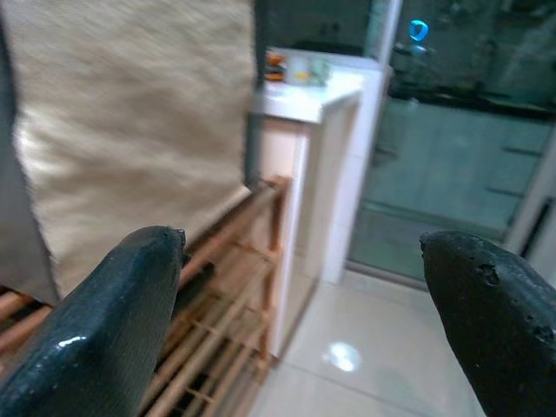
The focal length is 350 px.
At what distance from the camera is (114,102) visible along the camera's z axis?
0.909 ft

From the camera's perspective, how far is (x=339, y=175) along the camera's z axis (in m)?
1.192

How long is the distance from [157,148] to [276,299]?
0.630 meters

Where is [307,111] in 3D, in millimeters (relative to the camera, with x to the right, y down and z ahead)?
(57, -183, 688)

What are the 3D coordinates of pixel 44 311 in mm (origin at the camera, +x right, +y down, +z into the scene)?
(-208, 95, 312)

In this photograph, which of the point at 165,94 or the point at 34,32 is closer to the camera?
the point at 34,32

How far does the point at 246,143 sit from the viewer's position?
21.98 inches

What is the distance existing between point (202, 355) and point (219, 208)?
0.233m

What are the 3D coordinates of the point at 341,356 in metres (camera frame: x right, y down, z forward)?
(0.193, 0.459, 1.060)

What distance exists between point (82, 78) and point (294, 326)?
3.418 feet

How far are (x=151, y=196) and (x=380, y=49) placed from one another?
102.1cm

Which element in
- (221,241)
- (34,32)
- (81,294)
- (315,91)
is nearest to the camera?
(81,294)

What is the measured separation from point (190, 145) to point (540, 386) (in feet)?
1.207

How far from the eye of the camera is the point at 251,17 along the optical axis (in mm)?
463

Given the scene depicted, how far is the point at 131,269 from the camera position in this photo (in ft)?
0.227

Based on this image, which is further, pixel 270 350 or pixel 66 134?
pixel 270 350

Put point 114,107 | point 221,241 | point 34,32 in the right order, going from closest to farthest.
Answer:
point 34,32, point 114,107, point 221,241

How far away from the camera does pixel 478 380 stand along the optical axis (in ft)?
0.251

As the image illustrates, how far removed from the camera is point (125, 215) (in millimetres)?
314

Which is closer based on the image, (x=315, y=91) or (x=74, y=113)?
(x=74, y=113)

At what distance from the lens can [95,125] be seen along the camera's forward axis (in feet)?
0.874

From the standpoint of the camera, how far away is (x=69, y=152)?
25.4 centimetres

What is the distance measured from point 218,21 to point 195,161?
156 mm
